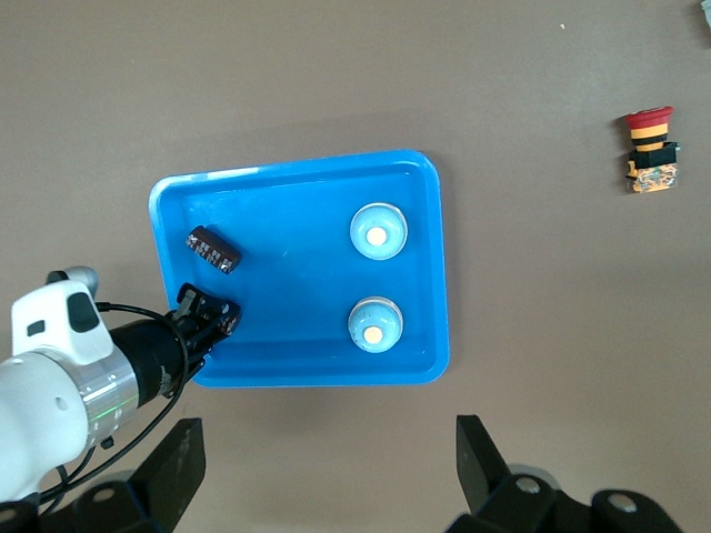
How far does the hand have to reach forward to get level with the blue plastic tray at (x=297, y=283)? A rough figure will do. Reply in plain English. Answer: The forward distance from the fingertips along the tool axis to the blue plastic tray at (x=297, y=283) is 14 in.
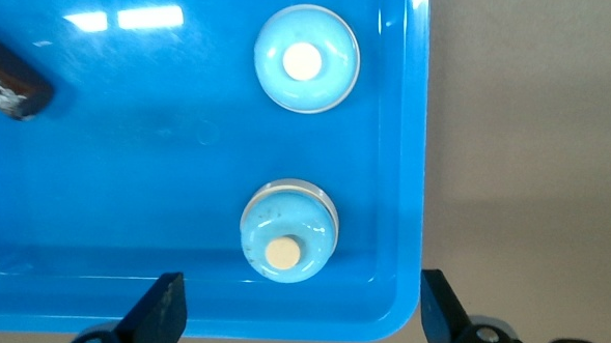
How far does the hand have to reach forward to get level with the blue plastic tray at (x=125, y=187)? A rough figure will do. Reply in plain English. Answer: The forward distance from the fingertips along the tool axis to the blue plastic tray at (x=125, y=187) is 4 in.
